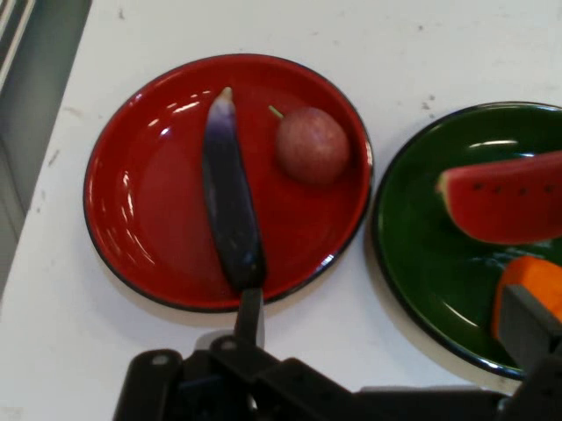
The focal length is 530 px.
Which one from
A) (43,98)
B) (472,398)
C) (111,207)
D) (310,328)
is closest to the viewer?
(472,398)

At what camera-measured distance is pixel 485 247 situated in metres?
0.415

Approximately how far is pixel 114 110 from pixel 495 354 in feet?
1.330

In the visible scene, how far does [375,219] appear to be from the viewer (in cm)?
41.1

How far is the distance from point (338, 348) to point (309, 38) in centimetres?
31.3

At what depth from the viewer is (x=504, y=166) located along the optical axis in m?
0.359

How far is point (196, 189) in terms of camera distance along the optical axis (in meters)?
0.475

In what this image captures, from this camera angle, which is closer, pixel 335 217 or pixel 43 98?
pixel 335 217

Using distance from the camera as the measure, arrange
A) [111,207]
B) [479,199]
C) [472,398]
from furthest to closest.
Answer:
[111,207] → [479,199] → [472,398]

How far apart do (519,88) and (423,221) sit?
0.533 ft

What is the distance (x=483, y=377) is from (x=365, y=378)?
0.082m

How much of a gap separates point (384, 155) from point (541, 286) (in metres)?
0.175

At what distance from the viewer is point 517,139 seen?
450mm

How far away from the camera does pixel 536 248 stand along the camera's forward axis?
411mm

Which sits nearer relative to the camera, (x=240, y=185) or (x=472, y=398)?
(x=472, y=398)

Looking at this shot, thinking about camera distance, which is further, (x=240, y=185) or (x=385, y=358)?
(x=240, y=185)

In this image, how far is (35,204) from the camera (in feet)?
1.619

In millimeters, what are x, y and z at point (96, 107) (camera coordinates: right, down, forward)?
(-186, -103, 537)

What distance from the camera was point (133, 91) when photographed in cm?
54.0

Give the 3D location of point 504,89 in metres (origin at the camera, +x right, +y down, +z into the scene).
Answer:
(0.200, -0.108, 0.482)

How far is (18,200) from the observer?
78.1cm

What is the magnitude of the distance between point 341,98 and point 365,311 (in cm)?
18.1

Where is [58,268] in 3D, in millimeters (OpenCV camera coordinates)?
(-192, 51, 460)
